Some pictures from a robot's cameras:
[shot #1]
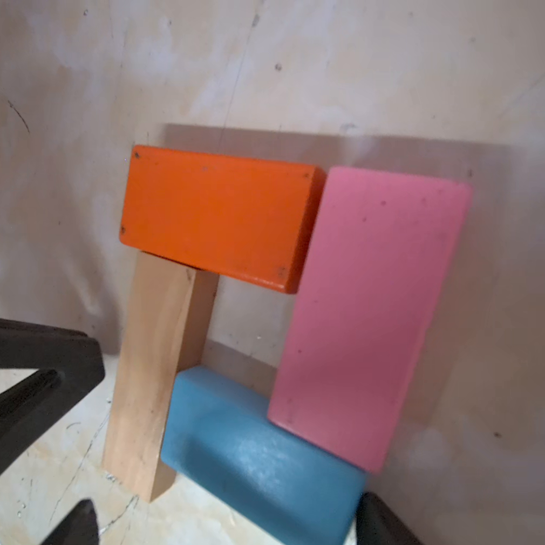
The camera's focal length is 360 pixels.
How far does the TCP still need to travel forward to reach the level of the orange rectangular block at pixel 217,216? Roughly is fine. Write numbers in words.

Four centimetres

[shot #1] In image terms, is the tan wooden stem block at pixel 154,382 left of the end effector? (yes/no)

Yes

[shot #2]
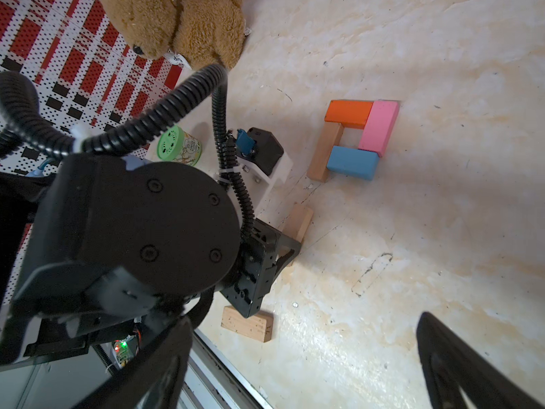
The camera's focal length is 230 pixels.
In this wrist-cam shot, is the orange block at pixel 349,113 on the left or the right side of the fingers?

Right

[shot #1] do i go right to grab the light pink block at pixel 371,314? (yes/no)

Yes

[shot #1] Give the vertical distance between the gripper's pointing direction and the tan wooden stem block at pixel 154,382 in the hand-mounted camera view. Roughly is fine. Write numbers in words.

Two centimetres up

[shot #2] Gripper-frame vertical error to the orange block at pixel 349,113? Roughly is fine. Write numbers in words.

Five centimetres up

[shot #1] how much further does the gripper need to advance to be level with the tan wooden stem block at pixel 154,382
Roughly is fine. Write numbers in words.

Three centimetres

